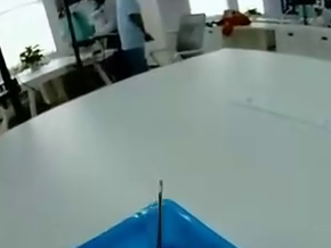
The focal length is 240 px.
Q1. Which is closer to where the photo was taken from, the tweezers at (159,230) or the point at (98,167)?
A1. The tweezers at (159,230).

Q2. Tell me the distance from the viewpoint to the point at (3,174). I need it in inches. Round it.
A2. 14 inches.

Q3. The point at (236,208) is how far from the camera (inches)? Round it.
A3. 9 inches.

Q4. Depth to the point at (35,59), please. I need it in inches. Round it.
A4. 102 inches.

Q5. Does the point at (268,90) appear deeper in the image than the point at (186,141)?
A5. Yes.

